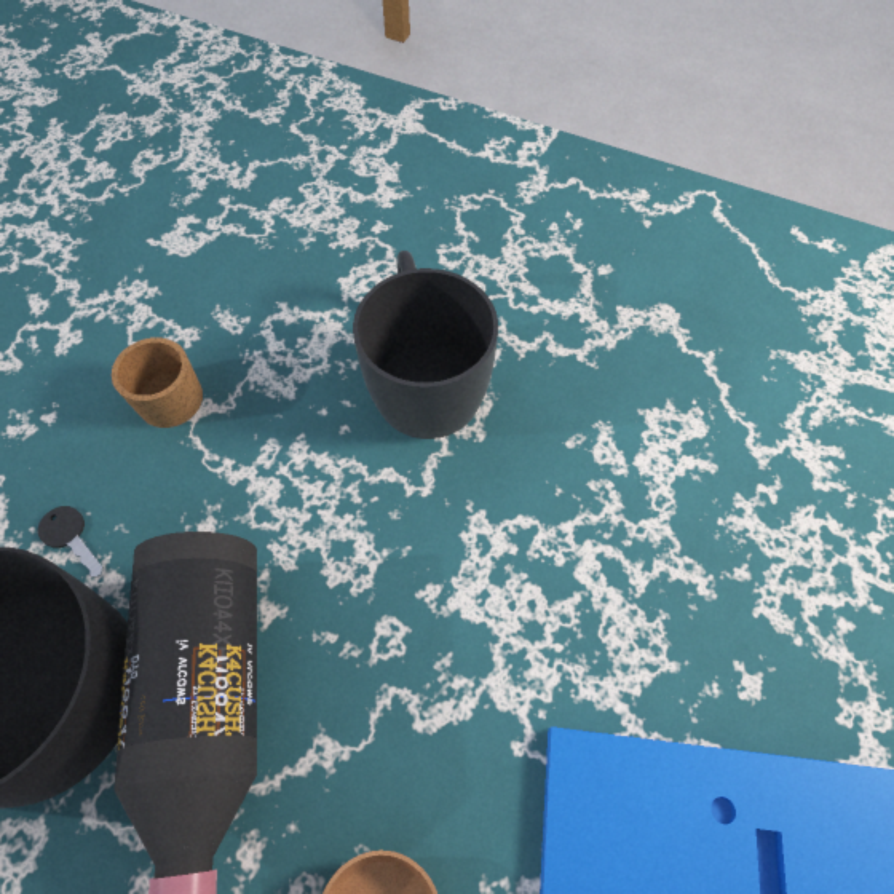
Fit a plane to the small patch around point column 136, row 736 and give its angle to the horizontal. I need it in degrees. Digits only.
29
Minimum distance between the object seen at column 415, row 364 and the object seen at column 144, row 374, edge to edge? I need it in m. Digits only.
0.112
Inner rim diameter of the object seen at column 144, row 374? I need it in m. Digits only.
0.041
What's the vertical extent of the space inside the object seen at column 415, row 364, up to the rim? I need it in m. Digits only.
0.070
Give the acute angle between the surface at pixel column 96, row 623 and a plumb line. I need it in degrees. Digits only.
0
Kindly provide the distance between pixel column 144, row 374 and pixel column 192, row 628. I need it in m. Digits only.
0.207
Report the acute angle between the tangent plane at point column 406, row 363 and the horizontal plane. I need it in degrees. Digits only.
0
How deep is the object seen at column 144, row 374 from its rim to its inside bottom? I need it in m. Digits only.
0.034
